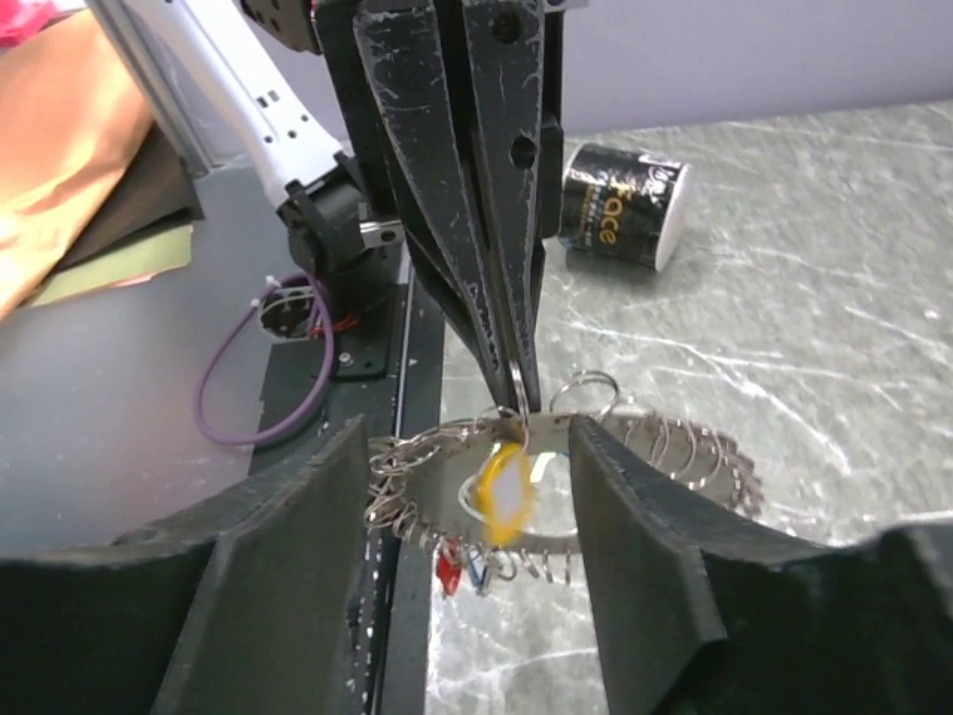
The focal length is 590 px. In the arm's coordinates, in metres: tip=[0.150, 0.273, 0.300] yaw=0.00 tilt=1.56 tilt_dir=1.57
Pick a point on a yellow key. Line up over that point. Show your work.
Yellow key: pixel (504, 490)
Where the gripper would land: (490, 521)
Gap right in the image: about 0.005 m
Gap up in the image: about 0.008 m
Image right, in the arm's axes = (cos(yaw), sin(yaw)) = (cos(0.00), sin(0.00)) = (1.000, 0.000)
Image up, in the arm's axes = (-sin(yaw), cos(yaw)) = (0.000, 1.000)
Move = gap right * image right + gap up * image up = 0.005 * (1.000, 0.000) + 0.008 * (0.000, 1.000) = (0.005, 0.008) m
Goal = tip + move = (0.150, 0.273) + (0.005, 0.008) = (0.155, 0.281) m
Length of the move = sqrt(0.005^2 + 0.008^2) = 0.009 m
Lined up before moving (within 0.02 m)? 0.009 < 0.02, so yes
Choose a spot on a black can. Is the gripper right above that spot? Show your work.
Black can: pixel (623, 197)
Where the gripper would land: (490, 521)
Gap right in the image: about 0.102 m
Gap up in the image: about 0.351 m
Image right, in the arm's axes = (cos(yaw), sin(yaw)) = (cos(0.00), sin(0.00)) = (1.000, 0.000)
Image up, in the arm's axes = (-sin(yaw), cos(yaw)) = (0.000, 1.000)
Move = gap right * image right + gap up * image up = 0.102 * (1.000, 0.000) + 0.351 * (0.000, 1.000) = (0.102, 0.351) m
Goal = tip + move = (0.150, 0.273) + (0.102, 0.351) = (0.252, 0.624) m
Length of the move = sqrt(0.102^2 + 0.351^2) = 0.366 m
Lined up (within 0.02 m)? 0.366 >= 0.02, so no
